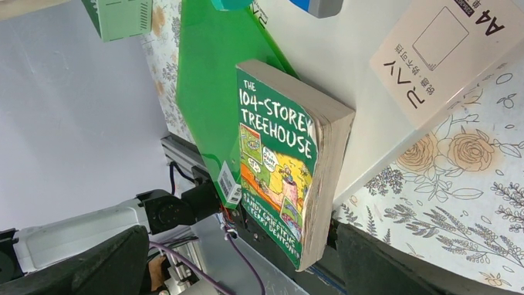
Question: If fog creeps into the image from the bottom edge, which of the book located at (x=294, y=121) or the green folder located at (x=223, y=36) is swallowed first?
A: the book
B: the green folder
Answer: A

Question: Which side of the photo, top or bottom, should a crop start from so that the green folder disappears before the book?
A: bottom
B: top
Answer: B

